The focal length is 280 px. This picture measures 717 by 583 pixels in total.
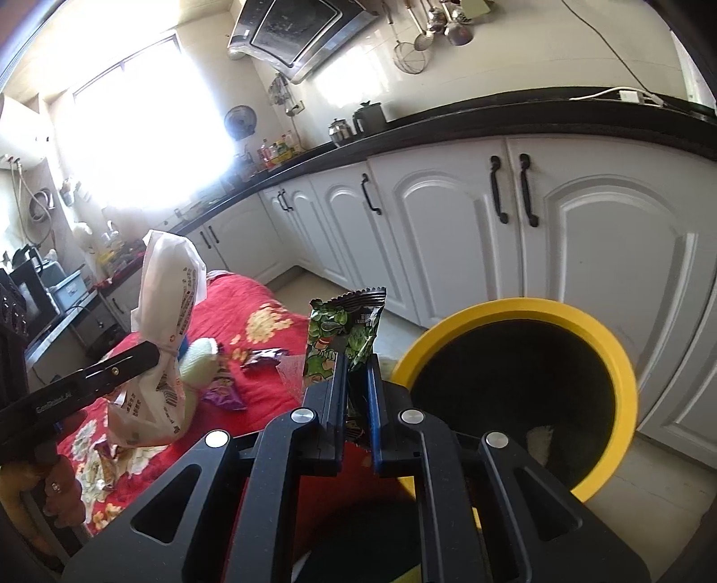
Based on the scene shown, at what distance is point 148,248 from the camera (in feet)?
0.518

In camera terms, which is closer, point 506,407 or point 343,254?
point 506,407

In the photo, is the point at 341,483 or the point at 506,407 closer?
the point at 341,483

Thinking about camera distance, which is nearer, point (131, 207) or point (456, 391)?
point (456, 391)

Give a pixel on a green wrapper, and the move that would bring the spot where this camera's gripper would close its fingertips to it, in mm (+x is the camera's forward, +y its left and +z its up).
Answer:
[342, 334], offset (6, 8, 17)

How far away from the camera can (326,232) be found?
46.24 inches

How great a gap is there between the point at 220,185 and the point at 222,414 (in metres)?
2.212

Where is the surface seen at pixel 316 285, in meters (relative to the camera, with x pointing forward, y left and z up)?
(1.712, 0.253, 0.055)

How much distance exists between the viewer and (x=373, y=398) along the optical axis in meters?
0.092

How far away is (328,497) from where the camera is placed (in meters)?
0.224

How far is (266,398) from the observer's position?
0.865 feet

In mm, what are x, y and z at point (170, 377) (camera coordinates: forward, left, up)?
(165, 140, -62)

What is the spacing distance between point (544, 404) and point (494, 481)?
394 mm

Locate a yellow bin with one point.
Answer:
(623,358)

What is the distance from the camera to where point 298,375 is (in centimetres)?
14.0

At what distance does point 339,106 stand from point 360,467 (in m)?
1.750

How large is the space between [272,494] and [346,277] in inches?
49.59

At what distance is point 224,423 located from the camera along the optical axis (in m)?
0.250

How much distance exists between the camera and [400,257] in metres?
0.833
